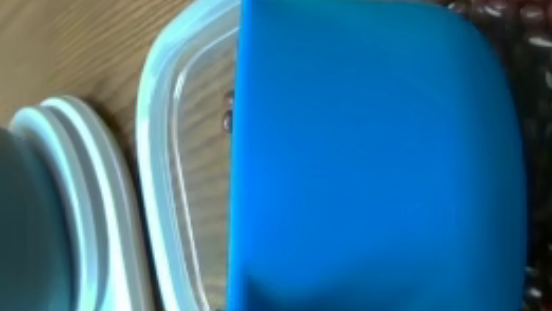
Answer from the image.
How far does the spot at 201,149 lie from the point of view of this shot in metres?
0.224
Work out how far the spot at 39,288 is from the camera's viewpoint. In metres, please.
0.356
Report the depth value at the spot at 299,130. In metres, please.
0.111
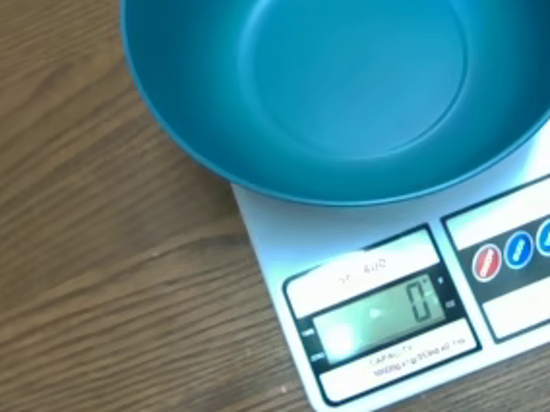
How far does the spot at 490,88 lie from the point of view of this shot in metres?
0.254
Work out how far the spot at 440,142 is from the camera's viewpoint. In metres, please.
0.257
Report the depth value at the spot at 119,387. In metres, please.
0.296
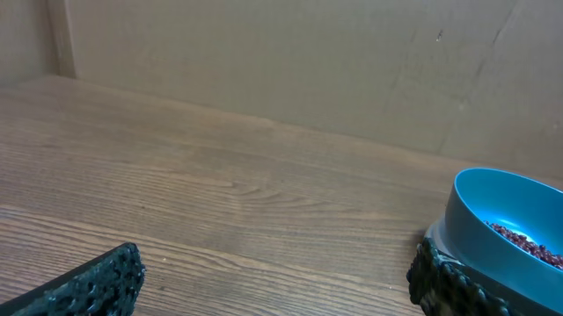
How far does the spot at 89,22 lie from the point of view of this shot in metres?
0.560
Work out how far the spot at 288,74 is from the camera's viewpoint. In metres, please.
0.574
Report the depth value at the spot at 44,31. In metres, please.
0.578
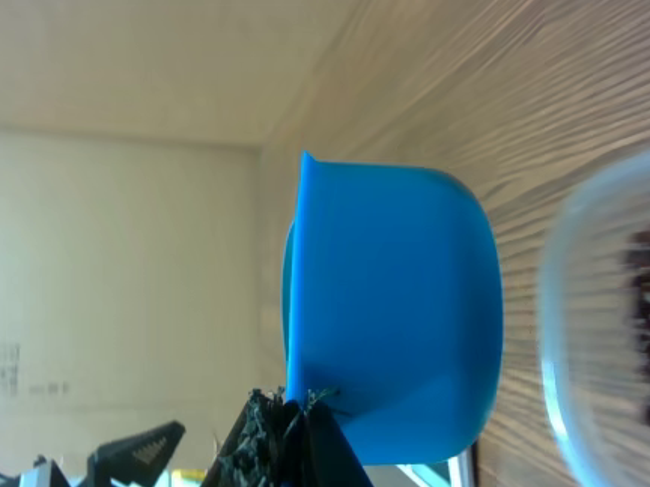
How far does the spot at 521,69 lie from the point of view of this shot in metres?
0.308
Work out how far the spot at 35,236 is from the camera's viewpoint. In metres, please.
0.992
Report the depth value at the spot at 236,301. In metres, please.
1.172
